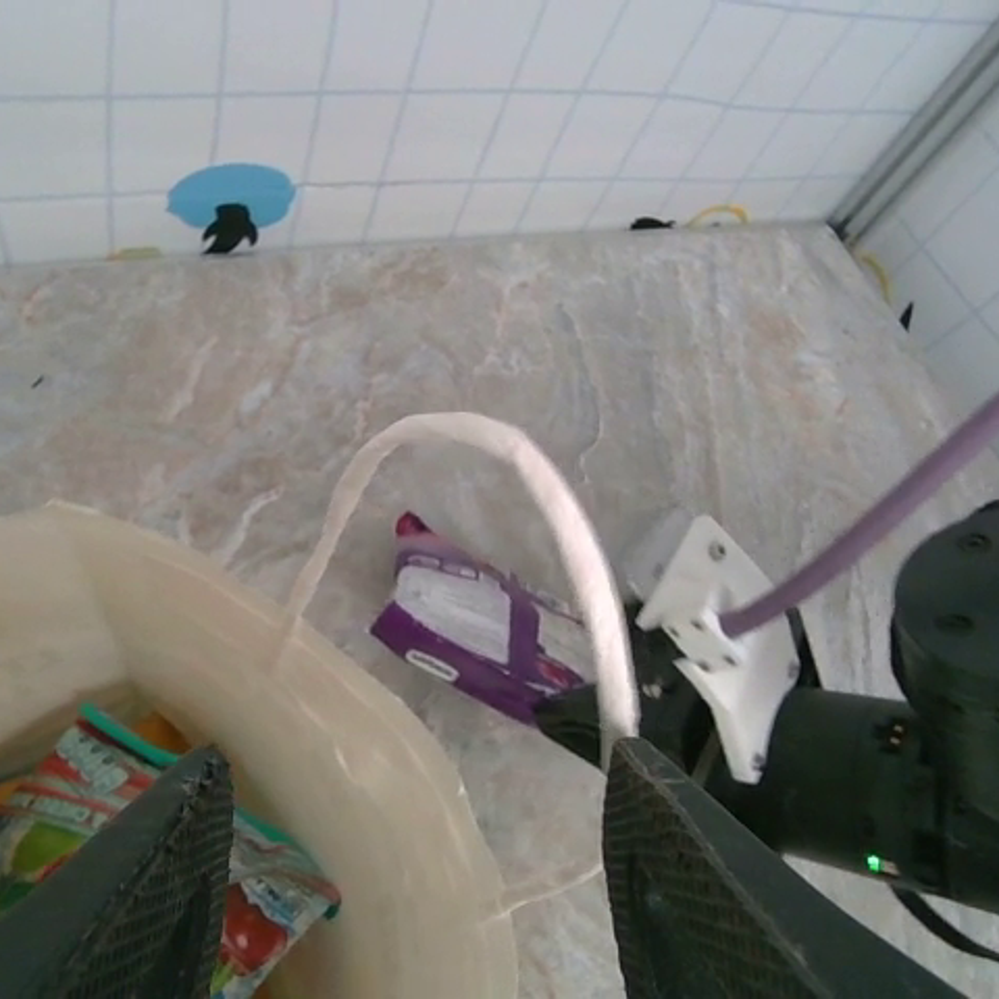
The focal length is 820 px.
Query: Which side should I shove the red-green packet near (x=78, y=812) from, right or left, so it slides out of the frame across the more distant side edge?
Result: left
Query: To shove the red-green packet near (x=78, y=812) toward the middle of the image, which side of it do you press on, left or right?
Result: left
